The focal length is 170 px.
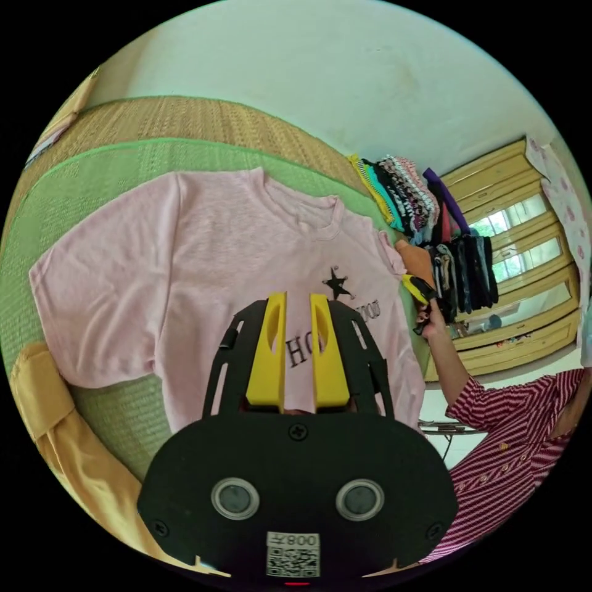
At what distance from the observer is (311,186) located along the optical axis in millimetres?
315

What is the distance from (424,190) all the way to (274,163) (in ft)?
1.855

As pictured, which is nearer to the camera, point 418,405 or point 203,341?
point 203,341

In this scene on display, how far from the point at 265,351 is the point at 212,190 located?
208mm

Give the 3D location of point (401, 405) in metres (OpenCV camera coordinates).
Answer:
(0.225, 0.225, 0.296)

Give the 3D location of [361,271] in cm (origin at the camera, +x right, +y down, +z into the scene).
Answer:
(12.8, -6.2, 33.6)

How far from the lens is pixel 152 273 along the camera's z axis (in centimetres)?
12.1

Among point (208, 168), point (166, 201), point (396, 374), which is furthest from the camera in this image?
point (396, 374)

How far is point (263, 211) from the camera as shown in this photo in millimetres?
217

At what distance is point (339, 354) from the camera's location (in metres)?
0.079

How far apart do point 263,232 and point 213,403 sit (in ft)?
0.655

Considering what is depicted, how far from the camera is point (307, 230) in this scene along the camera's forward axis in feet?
0.868

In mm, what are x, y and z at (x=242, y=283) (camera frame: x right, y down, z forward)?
(-59, -19, 177)

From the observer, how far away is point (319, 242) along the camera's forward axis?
27.7 cm

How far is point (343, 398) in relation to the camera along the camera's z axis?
0.062 metres

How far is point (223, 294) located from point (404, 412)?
0.422 metres

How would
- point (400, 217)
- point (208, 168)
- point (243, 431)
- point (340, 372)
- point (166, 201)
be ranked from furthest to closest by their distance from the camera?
point (400, 217)
point (208, 168)
point (166, 201)
point (340, 372)
point (243, 431)

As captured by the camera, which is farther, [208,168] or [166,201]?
[208,168]

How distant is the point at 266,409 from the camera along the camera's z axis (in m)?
0.061

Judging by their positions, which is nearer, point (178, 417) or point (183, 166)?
point (178, 417)

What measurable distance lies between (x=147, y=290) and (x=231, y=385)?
0.124 metres

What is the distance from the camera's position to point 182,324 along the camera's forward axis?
131 millimetres

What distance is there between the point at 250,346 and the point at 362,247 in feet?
1.202
